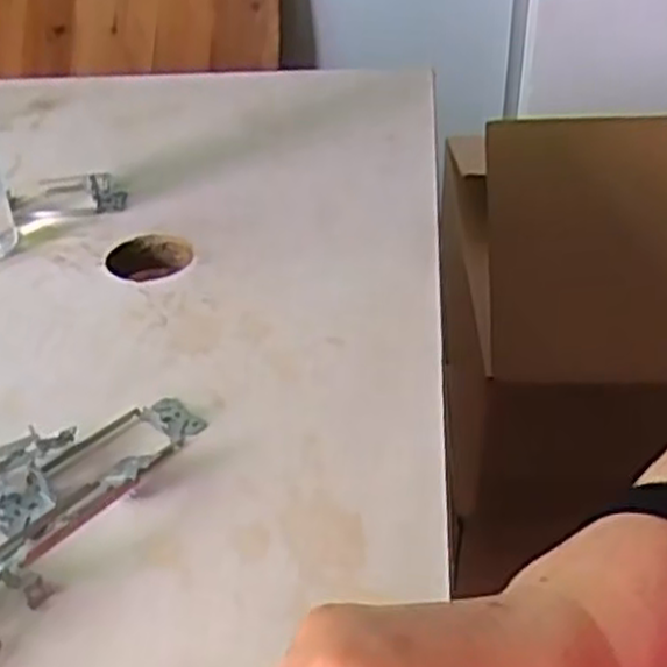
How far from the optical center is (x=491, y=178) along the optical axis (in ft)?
3.56

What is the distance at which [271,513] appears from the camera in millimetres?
422

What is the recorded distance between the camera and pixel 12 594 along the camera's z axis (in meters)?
0.38

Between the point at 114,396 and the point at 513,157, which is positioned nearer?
the point at 114,396

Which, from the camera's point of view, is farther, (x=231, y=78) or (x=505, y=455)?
(x=505, y=455)

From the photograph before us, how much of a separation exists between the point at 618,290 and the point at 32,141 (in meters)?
0.75

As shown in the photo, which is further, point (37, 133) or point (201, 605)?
point (37, 133)

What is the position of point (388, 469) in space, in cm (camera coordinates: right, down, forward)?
(2.6, 6.6, 44.6)

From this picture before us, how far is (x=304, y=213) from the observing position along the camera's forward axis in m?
0.66

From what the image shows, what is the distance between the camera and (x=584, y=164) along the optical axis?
1.07m

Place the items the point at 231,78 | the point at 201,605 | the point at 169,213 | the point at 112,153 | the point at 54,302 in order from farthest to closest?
the point at 231,78, the point at 112,153, the point at 169,213, the point at 54,302, the point at 201,605

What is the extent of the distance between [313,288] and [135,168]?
0.23 meters

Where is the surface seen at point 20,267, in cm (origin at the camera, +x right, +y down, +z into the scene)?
(-20.9, -4.5, 60.4)

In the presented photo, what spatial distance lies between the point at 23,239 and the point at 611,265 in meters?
0.77

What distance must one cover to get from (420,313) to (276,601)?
8.70 inches

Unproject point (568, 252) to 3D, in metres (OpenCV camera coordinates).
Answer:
(0.289, -0.100, 1.162)

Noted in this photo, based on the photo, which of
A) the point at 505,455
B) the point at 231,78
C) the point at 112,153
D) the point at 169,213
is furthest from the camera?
the point at 505,455

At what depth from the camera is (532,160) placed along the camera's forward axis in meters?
1.06

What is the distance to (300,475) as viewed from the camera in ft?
1.46

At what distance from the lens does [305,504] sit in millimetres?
427

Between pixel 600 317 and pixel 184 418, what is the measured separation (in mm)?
850

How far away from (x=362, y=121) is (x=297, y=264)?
217mm

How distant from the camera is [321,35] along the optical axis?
176.8cm
